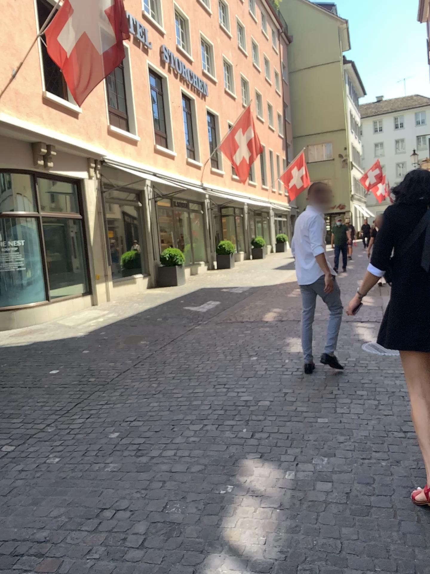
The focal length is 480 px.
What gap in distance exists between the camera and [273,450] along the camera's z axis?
9.74ft

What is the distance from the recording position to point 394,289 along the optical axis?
7.93 feet

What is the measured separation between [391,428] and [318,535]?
4.25ft

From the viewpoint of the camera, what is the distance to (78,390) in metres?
4.67

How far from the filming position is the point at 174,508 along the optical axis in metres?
2.40

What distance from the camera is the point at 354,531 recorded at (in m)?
2.15

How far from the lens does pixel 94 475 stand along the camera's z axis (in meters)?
2.86

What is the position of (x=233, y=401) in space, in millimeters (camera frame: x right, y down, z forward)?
(139, 946, 3918)

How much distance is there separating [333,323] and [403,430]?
1.37m

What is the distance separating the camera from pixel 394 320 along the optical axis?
2.41 m

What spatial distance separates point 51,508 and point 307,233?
2.92 meters

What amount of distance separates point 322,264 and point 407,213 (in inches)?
76.6

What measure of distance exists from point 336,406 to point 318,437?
0.59 metres

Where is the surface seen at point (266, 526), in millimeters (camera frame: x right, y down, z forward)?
(232, 1108, 2203)

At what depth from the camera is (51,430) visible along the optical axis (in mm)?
3688

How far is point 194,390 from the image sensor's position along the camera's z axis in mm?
4289

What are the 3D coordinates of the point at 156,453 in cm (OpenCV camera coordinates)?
(-38, 107, 307)
